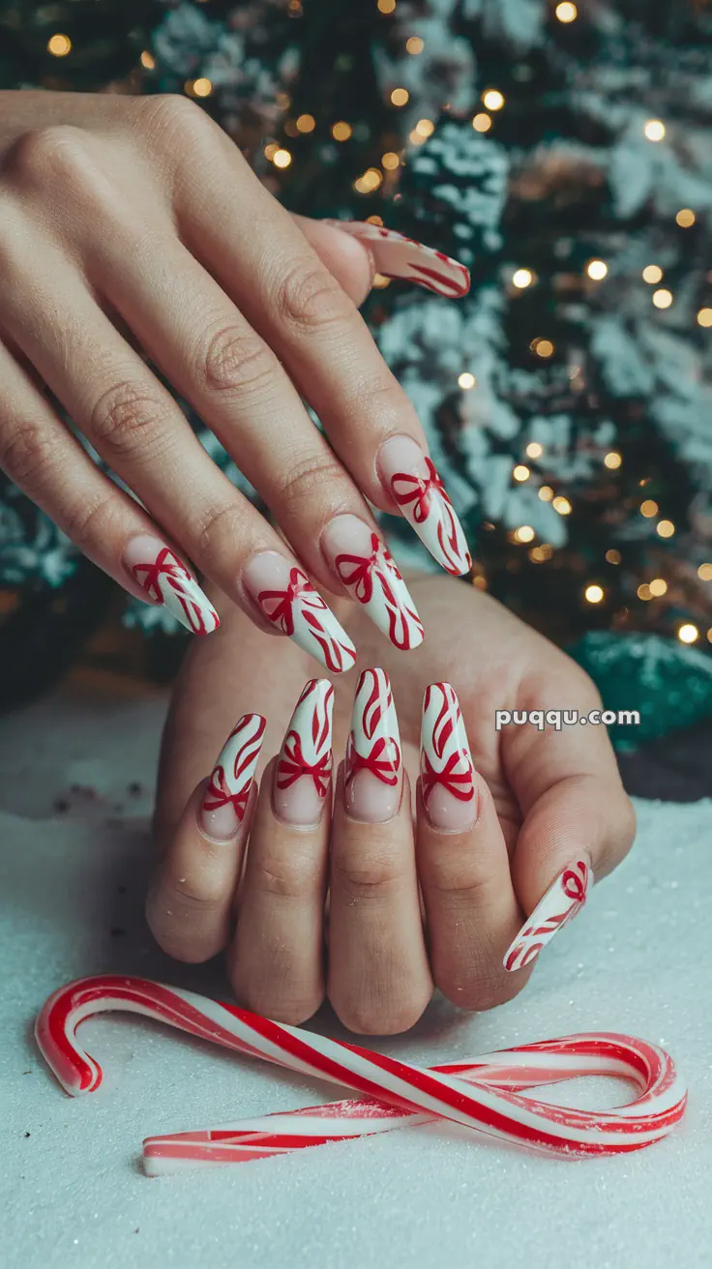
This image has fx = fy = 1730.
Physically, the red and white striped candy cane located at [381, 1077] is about twelve centimetres in length.
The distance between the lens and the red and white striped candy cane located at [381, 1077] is thirty-two centimetres.
